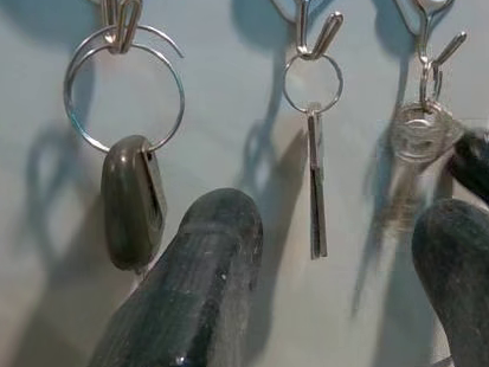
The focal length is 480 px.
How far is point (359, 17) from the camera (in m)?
0.18
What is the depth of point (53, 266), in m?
0.13
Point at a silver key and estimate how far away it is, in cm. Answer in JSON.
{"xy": [313, 117], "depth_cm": 16.0}
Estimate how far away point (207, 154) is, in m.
0.15
